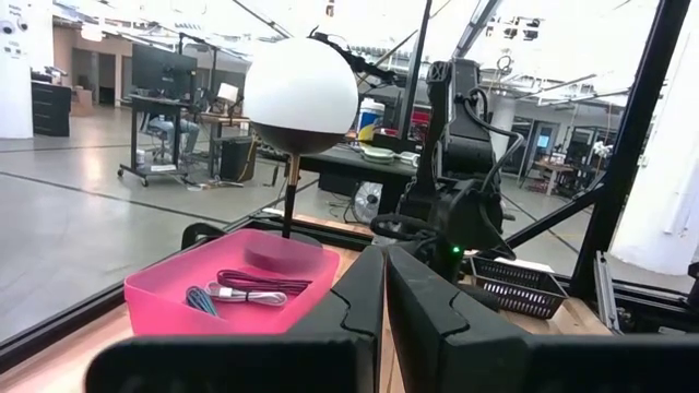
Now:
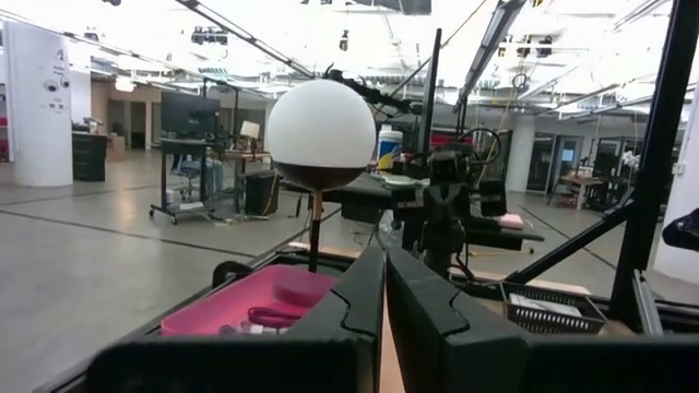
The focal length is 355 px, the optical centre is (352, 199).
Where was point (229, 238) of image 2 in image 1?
[203, 203]
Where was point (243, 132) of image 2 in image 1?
[220, 95]
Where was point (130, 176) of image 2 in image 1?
[97, 133]
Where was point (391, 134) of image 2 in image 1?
[373, 106]
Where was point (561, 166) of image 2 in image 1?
[536, 151]
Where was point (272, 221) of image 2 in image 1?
[247, 188]
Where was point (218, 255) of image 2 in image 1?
[190, 219]
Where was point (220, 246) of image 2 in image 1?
[192, 210]
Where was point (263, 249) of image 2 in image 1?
[237, 216]
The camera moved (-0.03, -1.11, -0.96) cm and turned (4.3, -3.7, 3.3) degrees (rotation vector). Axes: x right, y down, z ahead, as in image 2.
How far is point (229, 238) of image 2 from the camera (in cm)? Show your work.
Match in image 1: (203, 203)
Lens distortion: small
With the camera's turn undone = (203, 203) rotated by (-4.3, 3.7, -3.3) degrees = (230, 237)
Parallax in x = 230 - 229 = 1 px, too small to triangulate
Depth ~ 366.8 cm
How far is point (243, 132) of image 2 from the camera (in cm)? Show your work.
Match in image 1: (220, 95)
Lens distortion: small
With the camera's turn undone = (220, 95) rotated by (-4.3, 3.7, -3.3) degrees = (243, 132)
Parallax in x = 243 - 243 = 0 px, too small to triangulate
Depth ~ 491.7 cm
